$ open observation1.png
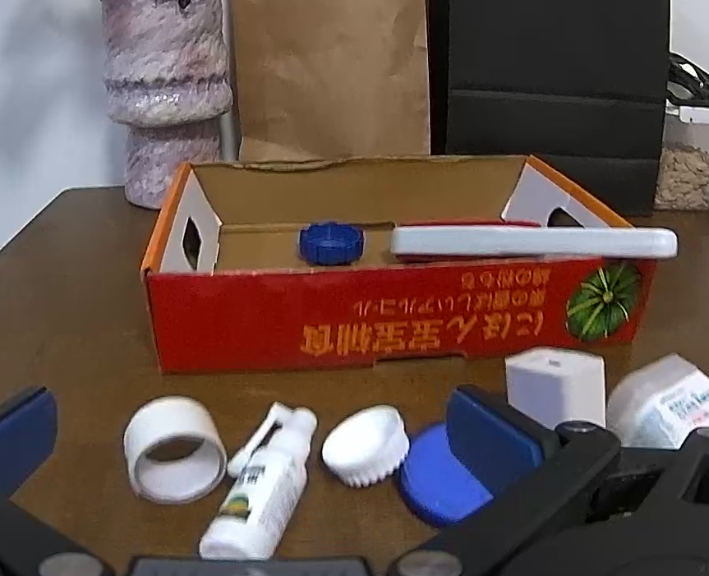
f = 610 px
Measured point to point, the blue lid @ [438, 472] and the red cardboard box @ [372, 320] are 10.9 cm apart.
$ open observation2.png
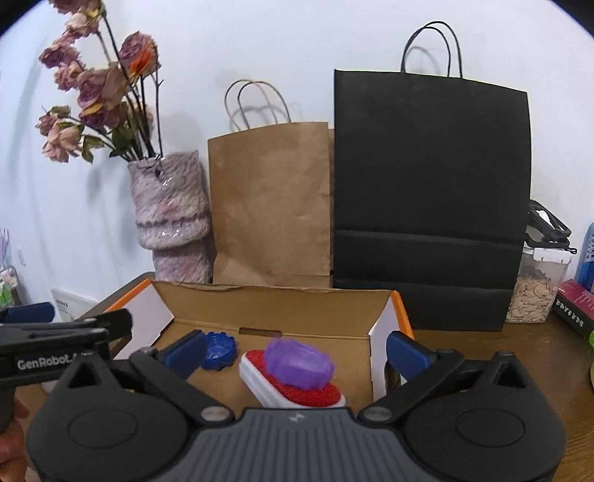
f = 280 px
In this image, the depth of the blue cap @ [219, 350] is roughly 29.2 cm.
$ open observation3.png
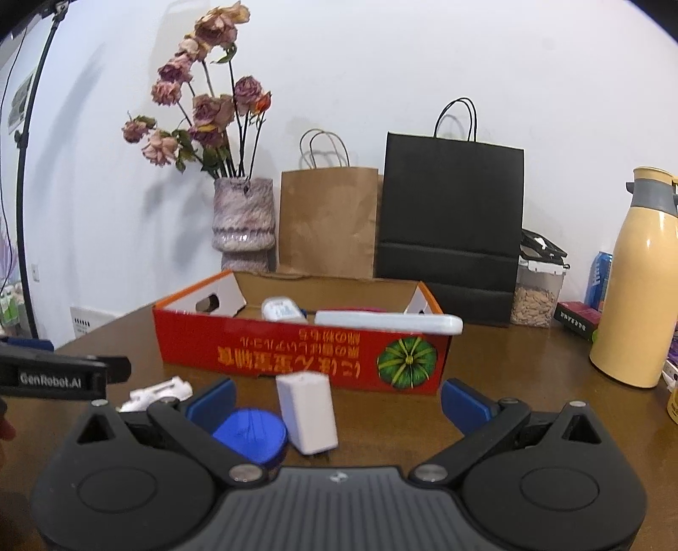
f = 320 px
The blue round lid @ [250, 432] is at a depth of 22.1 cm.
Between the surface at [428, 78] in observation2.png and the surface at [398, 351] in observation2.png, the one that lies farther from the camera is the surface at [428, 78] in observation2.png.
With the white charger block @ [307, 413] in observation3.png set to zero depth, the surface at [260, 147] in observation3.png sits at 44.1 cm.
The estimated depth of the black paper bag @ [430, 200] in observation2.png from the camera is 28.7 cm.
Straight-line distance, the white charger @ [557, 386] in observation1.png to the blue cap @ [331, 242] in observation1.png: 26.9 cm.
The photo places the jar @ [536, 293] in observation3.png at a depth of 50.5 cm.
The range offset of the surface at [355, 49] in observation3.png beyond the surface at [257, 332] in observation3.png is 22.2 cm.
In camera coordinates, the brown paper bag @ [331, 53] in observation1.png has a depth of 59.7 cm.
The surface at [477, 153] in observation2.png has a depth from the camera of 24.8 cm.
